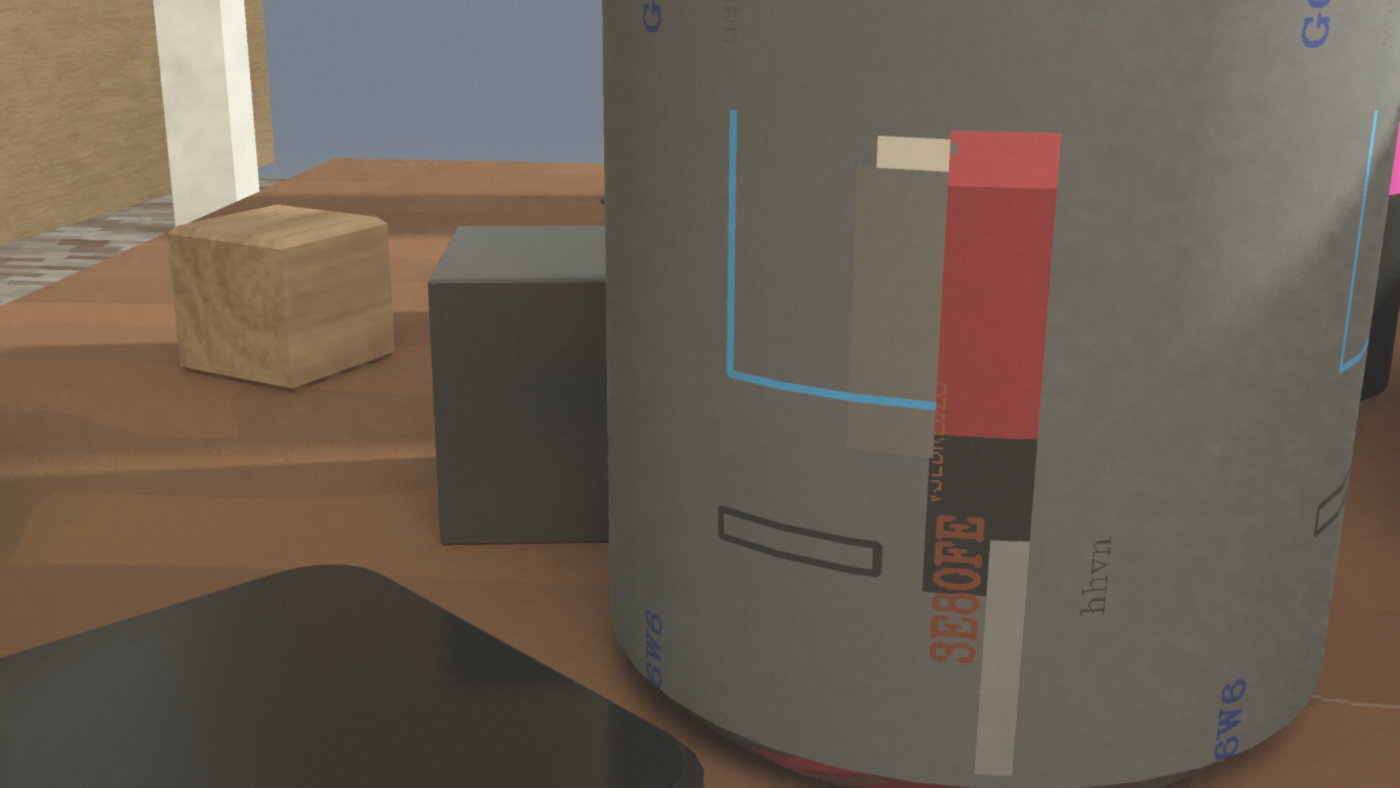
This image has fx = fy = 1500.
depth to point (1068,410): 14 centimetres
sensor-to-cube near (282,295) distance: 28 centimetres
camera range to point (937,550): 14 centimetres
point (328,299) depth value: 29 centimetres
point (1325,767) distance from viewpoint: 16 centimetres
